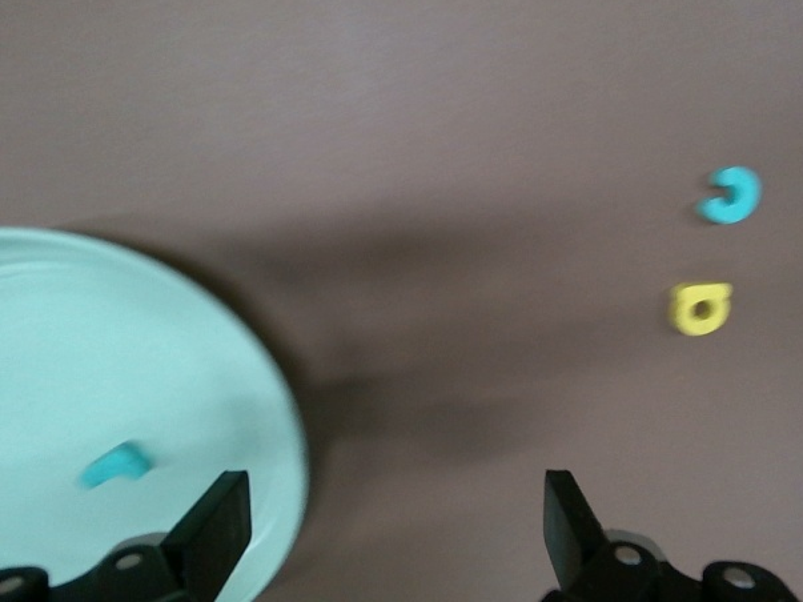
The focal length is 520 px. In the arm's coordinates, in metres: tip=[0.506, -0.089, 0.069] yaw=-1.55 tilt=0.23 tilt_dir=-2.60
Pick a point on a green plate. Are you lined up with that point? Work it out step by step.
Green plate: at (120, 352)
Spot straight below the gripper: (388, 376)
Offset right in the image: about -0.113 m
Offset up in the image: about 0.022 m
Image right, in the arm's axes = (cos(yaw), sin(yaw)) = (cos(-1.55), sin(-1.55)) = (0.021, -1.000)
Image up, in the arm's axes = (-sin(yaw), cos(yaw)) = (1.000, 0.021)
Move = offset right * image right + offset up * image up = -0.113 * (0.021, -1.000) + 0.022 * (1.000, 0.021) = (0.020, 0.113) m
New position = tip + move = (0.506, -0.089) + (0.020, 0.113) = (0.526, 0.024) m
Length of the move = sqrt(0.020^2 + 0.113^2) = 0.115 m
Lined up (within 0.02 m)? 0.115 >= 0.02, so no
